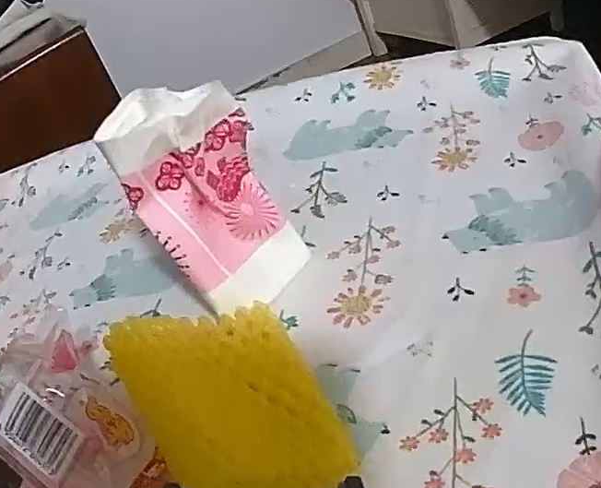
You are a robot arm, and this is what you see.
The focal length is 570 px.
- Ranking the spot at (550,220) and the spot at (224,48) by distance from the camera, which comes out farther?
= spot at (224,48)
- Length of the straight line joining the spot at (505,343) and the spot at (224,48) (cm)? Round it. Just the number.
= 145
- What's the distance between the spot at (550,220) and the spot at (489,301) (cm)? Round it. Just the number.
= 5
